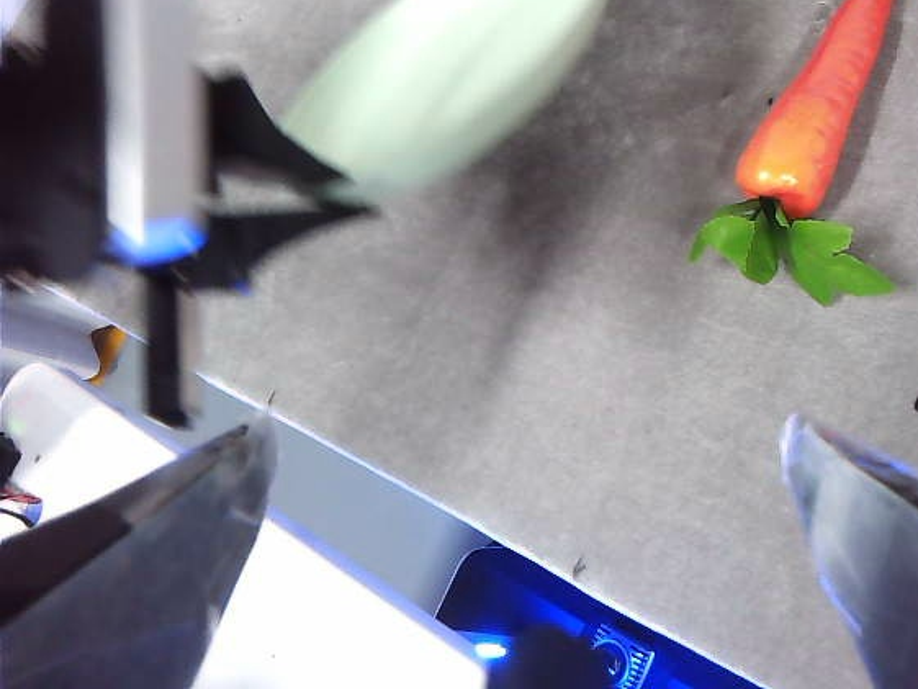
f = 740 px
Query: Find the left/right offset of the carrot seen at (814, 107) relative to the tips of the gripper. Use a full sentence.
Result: The TCP must translate sideways to align with the carrot seen at (814, 107), by 12.5 centimeters to the right.
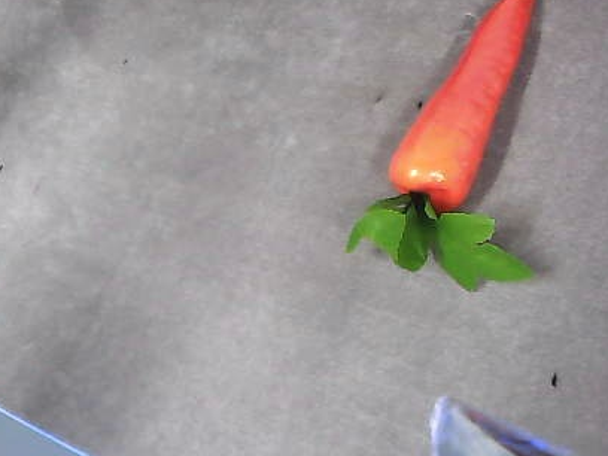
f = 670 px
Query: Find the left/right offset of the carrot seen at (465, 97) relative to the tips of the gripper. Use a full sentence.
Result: The TCP must translate sideways to align with the carrot seen at (465, 97), by 12.8 centimeters to the right.
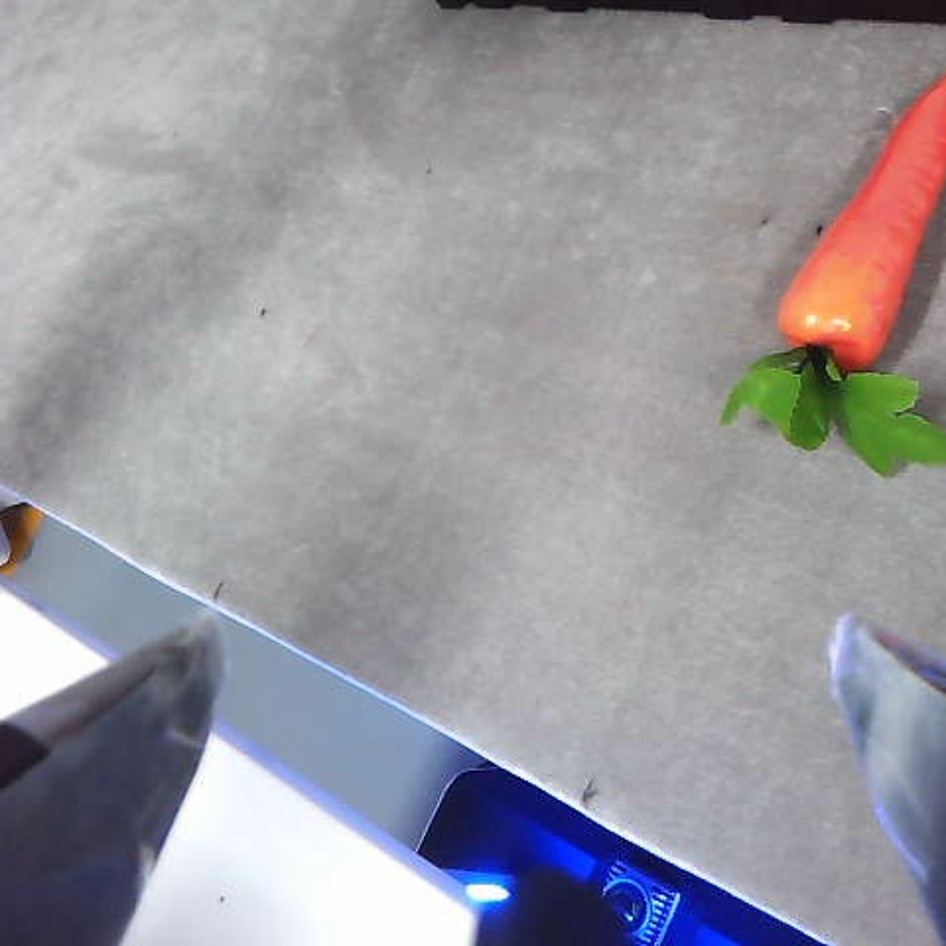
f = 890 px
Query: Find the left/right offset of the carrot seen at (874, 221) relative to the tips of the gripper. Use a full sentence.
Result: The TCP must translate sideways to align with the carrot seen at (874, 221), by 12.7 centimeters to the right.
